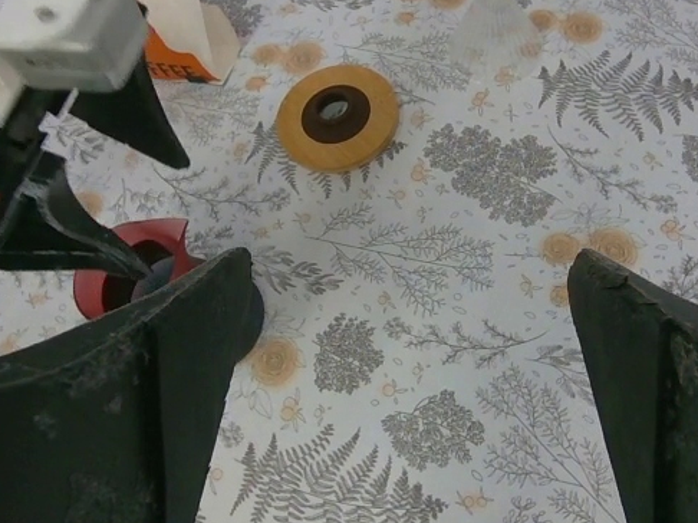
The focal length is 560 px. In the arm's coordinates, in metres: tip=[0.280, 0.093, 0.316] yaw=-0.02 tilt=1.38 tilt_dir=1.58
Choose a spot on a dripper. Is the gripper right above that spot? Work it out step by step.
Dripper: pixel (339, 117)
Spot straight below the gripper: (466, 413)
Error right in the picture ≈ -0.105 m
Error up in the picture ≈ 0.267 m
Picture right, in the arm's axes = (cos(yaw), sin(yaw)) = (cos(-0.02), sin(-0.02)) = (1.000, -0.020)
Picture up, in the arm's axes = (-sin(yaw), cos(yaw)) = (0.020, 1.000)
Move = error right × picture right + error up × picture up = -0.105 × (1.000, -0.020) + 0.267 × (0.020, 1.000) = (-0.100, 0.269) m
Target = tip + move = (0.280, 0.093) + (-0.100, 0.269) = (0.180, 0.362) m
Length of the move = √((-0.100)² + 0.269²) = 0.287 m
Lined up (within 0.02 m)? 0.287 ≥ 0.02, so no
